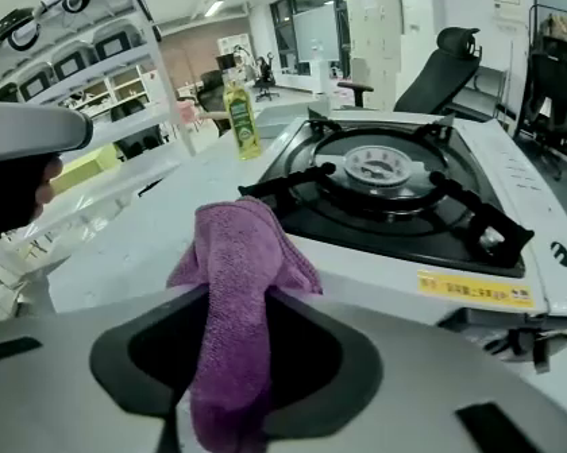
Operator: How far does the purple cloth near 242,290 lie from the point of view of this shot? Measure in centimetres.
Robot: I'd say 9.0 centimetres.
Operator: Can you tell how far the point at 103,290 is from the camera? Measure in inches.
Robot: It's roughly 8.1 inches from the lens.
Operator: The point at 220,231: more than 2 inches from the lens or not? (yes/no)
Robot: yes
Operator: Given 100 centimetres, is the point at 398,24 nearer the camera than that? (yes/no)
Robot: no
